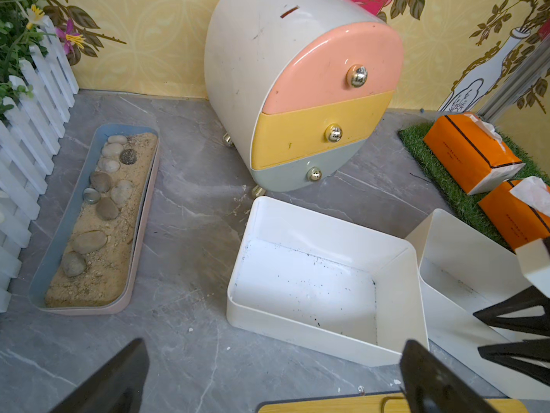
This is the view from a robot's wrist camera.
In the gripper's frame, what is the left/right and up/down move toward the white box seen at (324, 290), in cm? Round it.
right 8 centimeters and down 18 centimeters
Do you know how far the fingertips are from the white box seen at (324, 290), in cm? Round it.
~29 centimeters
